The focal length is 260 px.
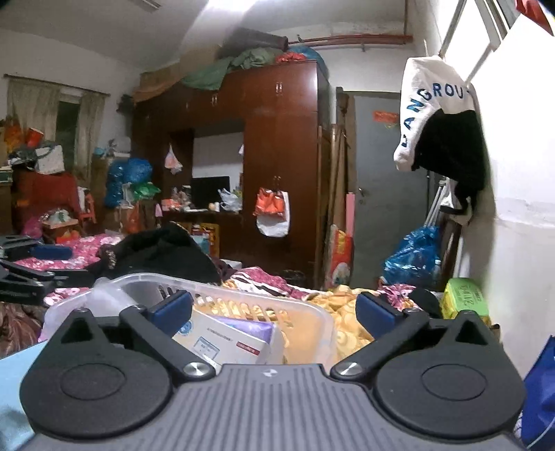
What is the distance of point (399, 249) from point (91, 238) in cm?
245.7

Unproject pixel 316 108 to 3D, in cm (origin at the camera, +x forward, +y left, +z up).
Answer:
(224.8, -41.0, 116.3)

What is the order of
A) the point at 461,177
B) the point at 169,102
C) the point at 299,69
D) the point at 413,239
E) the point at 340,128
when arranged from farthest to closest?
1. the point at 169,102
2. the point at 340,128
3. the point at 299,69
4. the point at 413,239
5. the point at 461,177

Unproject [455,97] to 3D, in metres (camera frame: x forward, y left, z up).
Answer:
(0.923, -0.907, 0.668)

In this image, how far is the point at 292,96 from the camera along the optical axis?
2.313 meters

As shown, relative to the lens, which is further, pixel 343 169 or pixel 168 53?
pixel 168 53

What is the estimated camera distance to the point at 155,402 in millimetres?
41

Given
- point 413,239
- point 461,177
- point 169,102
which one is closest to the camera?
point 461,177

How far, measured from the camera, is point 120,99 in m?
3.236

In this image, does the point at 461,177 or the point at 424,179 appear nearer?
the point at 461,177

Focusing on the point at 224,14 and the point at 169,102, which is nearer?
the point at 224,14

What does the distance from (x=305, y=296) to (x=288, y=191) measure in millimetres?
1391

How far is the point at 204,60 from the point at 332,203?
233.9 centimetres

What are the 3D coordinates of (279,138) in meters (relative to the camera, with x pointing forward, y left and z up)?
(2.427, -0.059, 0.910)

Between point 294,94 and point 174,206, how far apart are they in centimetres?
193.5

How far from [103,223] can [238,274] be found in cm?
272.4

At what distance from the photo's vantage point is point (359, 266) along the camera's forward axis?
2568 mm

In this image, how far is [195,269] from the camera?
139.0 cm

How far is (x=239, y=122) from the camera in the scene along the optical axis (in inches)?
106.88

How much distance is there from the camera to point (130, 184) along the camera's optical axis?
2.852 meters

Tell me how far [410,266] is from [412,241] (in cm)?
22.8

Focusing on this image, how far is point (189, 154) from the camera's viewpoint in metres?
3.400

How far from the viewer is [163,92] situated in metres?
2.915
